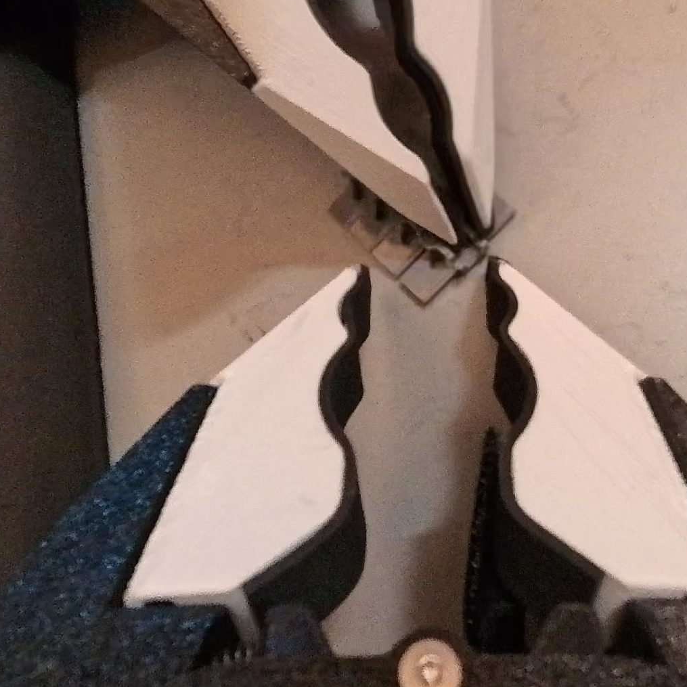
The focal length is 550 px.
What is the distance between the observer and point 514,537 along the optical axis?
0.069 meters

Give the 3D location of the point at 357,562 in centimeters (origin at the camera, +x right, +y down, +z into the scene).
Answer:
(0.3, 3.1, 7.9)

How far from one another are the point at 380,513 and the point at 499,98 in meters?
0.130

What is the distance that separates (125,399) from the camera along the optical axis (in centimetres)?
19.4

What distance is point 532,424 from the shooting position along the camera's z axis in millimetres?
81

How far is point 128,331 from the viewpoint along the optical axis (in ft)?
0.657

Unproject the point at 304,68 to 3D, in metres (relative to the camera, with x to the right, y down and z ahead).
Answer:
(-0.007, -0.063, 0.124)

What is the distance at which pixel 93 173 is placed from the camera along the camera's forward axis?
0.227m

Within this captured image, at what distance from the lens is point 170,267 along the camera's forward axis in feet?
0.656

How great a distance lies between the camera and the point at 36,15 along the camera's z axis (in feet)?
0.807

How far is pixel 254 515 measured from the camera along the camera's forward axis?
0.245ft

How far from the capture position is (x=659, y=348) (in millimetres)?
127

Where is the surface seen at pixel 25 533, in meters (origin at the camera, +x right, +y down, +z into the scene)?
(-0.085, 0.052, 0.172)
